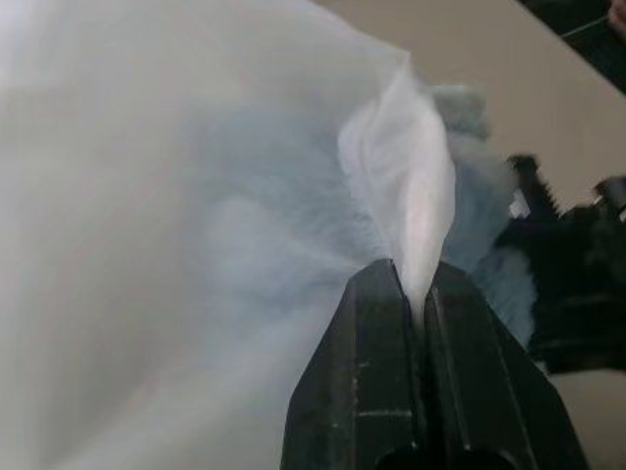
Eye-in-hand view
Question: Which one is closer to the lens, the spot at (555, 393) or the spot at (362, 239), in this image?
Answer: spot at (555, 393)

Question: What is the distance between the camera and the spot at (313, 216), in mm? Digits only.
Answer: 114

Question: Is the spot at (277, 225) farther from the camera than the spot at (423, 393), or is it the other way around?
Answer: spot at (277, 225)

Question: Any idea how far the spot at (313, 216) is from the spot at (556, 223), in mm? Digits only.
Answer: 81

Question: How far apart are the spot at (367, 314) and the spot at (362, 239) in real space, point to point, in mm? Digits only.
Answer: 40

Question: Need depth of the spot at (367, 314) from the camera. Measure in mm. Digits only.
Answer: 73

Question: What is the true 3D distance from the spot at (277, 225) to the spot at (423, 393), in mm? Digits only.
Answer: 56

